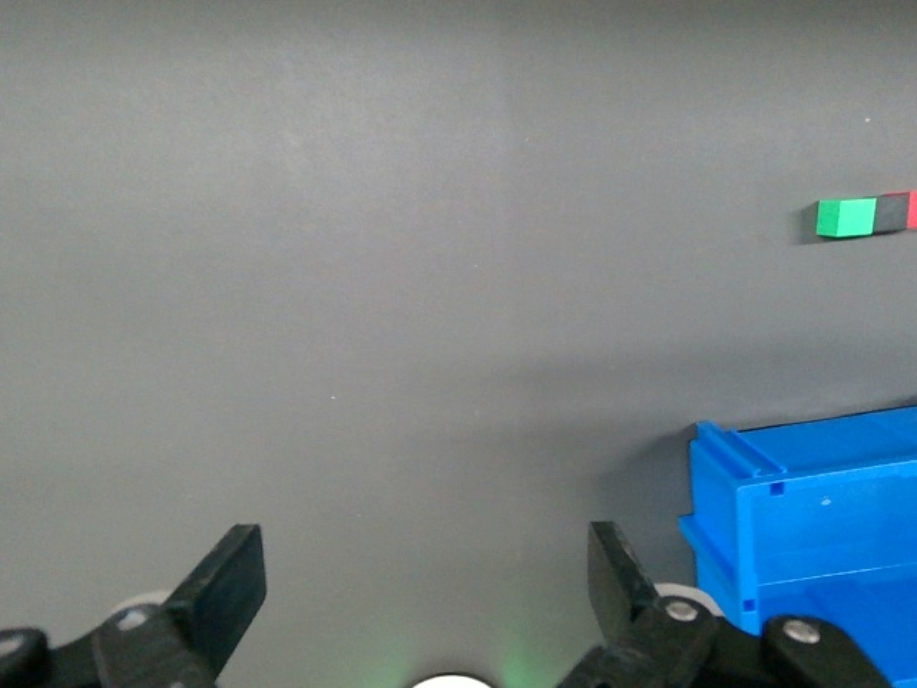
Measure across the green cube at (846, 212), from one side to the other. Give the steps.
Real size ≈ 3.6 cm
Opposite edges: (846, 199), (846, 237)
Size in the image = 237 - 199 = 38 px
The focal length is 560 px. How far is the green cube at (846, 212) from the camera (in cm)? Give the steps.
Distance from the camera = focal length * real size / size in the image = 560 * 3.6 / 38 = 53.1 cm
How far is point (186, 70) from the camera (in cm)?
53.2
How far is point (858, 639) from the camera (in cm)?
58.8
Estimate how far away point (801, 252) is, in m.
0.581
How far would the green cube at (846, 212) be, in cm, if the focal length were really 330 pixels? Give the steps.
Distance from the camera = focal length * real size / size in the image = 330 * 3.6 / 38 = 31.3 cm
